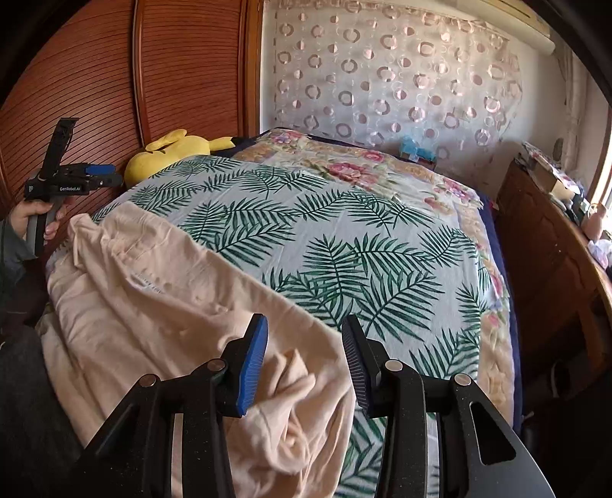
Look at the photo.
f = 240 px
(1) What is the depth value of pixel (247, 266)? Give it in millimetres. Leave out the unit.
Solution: 274
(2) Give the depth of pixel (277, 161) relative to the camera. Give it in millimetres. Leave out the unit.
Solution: 1123
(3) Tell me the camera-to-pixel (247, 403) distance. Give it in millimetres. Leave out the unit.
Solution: 69
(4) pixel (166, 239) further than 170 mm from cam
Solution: yes
